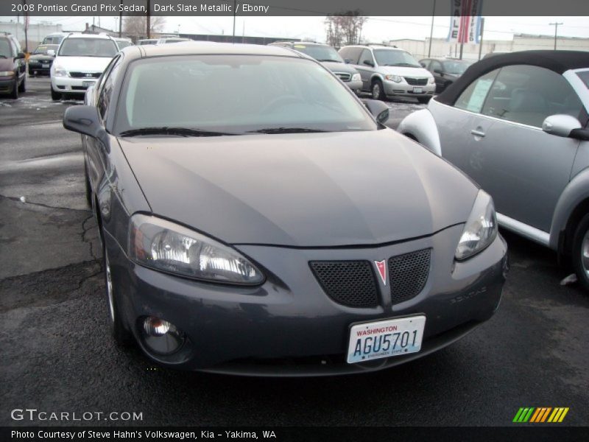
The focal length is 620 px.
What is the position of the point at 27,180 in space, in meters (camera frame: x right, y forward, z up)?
(-2.91, 6.73, 0.45)

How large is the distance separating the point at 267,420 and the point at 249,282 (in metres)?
0.64

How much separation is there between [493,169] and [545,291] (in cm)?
110

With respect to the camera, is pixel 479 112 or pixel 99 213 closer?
pixel 99 213

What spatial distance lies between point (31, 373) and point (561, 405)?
2.40 m

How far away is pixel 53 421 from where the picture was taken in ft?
8.22

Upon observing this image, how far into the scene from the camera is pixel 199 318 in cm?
231

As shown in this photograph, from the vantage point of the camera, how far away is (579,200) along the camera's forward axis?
3969 mm

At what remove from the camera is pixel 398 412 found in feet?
8.64

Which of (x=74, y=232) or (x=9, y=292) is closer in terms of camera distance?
(x=9, y=292)

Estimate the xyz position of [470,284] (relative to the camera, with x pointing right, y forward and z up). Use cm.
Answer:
(73, 259, -27)

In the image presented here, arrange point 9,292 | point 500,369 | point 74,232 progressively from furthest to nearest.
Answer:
point 74,232
point 9,292
point 500,369

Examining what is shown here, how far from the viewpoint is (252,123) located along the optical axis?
3.59 m

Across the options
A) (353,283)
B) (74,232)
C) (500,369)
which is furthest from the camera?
(74,232)

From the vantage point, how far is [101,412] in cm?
257

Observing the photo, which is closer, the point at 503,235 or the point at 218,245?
the point at 218,245

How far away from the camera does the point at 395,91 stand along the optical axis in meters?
18.0

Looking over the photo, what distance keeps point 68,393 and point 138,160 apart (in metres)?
1.10

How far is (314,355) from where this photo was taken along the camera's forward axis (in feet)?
7.78

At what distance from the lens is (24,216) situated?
17.7 ft

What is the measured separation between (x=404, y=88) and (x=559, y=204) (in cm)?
1453

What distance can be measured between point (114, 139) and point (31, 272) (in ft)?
4.58

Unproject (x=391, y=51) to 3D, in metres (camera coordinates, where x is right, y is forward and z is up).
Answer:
(3.07, 19.61, 5.39)
